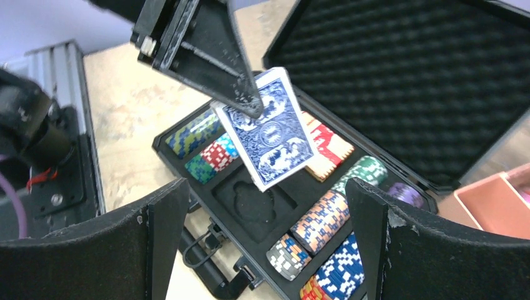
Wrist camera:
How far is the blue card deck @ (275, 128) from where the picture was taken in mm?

It's about 240 millimeters away.

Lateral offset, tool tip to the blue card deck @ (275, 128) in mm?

Maybe 7 millimeters to the right.

